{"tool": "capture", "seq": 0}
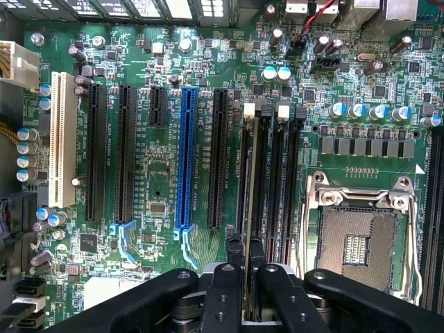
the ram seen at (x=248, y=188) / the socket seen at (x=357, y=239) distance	8.1 centimetres.
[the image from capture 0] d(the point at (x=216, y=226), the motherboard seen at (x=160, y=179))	4.9 centimetres.
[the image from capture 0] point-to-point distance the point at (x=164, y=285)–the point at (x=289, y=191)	10.9 centimetres.
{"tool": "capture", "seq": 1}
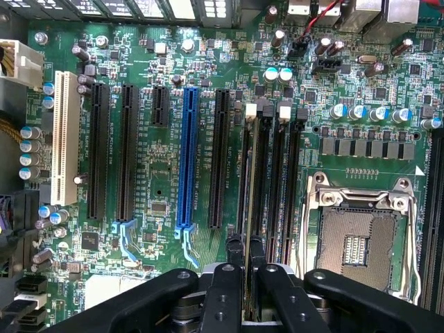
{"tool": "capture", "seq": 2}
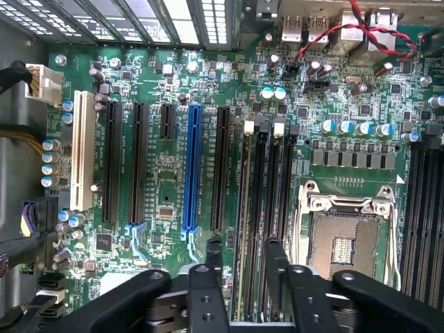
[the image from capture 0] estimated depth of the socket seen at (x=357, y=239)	18.1 centimetres.
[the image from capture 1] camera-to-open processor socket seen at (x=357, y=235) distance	18.2 centimetres.
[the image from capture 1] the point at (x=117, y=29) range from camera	18.2 centimetres.
